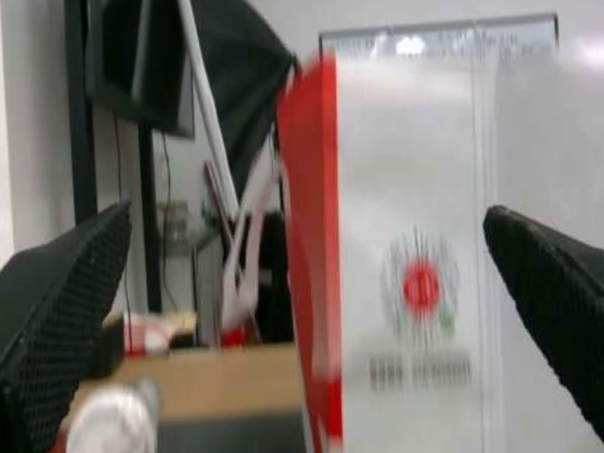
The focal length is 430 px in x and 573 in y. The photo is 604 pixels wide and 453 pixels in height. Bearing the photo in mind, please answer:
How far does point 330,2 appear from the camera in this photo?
2.563 meters

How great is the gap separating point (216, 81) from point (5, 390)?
1.234 m

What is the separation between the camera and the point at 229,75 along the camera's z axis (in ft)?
4.128

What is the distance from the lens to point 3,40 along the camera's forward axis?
0.734m

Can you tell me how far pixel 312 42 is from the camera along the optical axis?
2.582m

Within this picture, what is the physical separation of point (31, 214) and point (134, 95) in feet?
0.900

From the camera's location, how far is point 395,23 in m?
2.592

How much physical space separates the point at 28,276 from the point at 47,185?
2.942ft

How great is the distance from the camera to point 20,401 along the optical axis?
0.071 m

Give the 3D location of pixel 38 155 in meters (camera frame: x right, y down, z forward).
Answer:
(-0.534, -0.107, 0.815)

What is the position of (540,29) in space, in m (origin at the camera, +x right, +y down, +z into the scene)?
(1.421, -0.890, 2.595)

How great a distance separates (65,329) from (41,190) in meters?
0.891

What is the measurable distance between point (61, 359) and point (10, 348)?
0.015m

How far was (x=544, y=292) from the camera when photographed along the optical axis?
0.103m

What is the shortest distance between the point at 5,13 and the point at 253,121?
701 mm

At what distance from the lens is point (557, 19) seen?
8.515ft

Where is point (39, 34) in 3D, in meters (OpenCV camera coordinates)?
(-0.541, -0.296, 0.818)

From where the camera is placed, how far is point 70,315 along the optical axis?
8.7 centimetres
